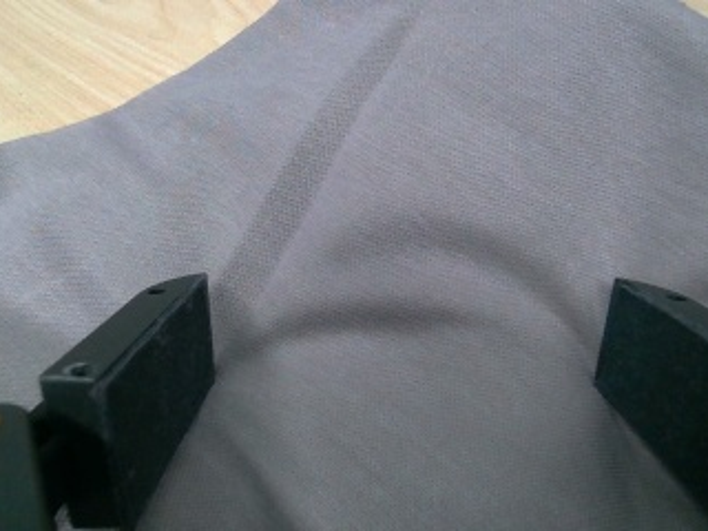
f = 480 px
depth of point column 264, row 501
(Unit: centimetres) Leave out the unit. 8.0
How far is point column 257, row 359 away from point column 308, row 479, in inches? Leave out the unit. 0.9
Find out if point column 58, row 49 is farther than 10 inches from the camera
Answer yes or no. no
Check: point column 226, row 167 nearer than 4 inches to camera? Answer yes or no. no
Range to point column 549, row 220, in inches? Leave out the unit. 4.9
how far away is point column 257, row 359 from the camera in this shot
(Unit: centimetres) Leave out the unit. 9.1
